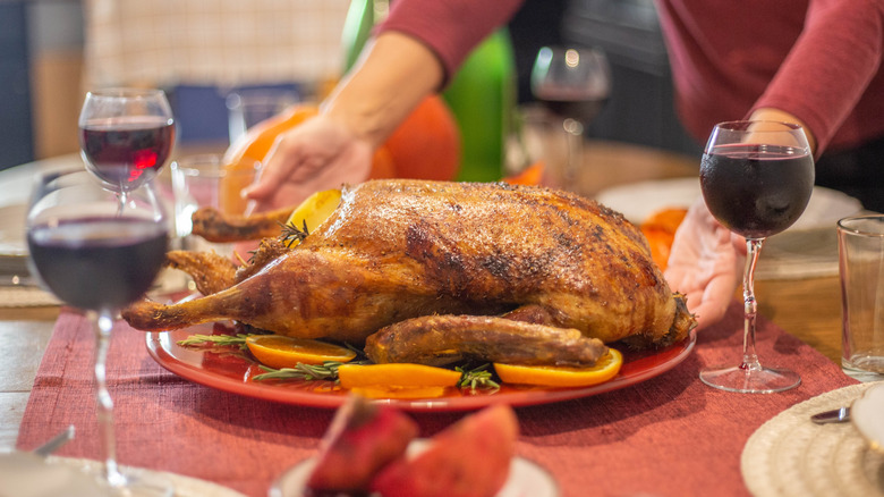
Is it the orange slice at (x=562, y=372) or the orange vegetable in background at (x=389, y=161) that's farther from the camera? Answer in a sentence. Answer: The orange vegetable in background is the farther one.
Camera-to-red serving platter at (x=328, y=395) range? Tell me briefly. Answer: Approximately 80.2 centimetres.
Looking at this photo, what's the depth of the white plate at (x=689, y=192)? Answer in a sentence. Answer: I'd say 142.4 centimetres.
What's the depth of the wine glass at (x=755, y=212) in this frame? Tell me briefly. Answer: Around 86.2 centimetres.
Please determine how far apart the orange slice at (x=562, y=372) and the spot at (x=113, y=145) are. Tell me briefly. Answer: About 39.7 centimetres apart.
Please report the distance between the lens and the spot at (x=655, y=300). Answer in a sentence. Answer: It's roughly 87.1 centimetres from the lens.
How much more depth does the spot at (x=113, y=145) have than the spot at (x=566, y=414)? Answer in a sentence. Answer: The spot at (x=113, y=145) is 17.1 centimetres farther back.
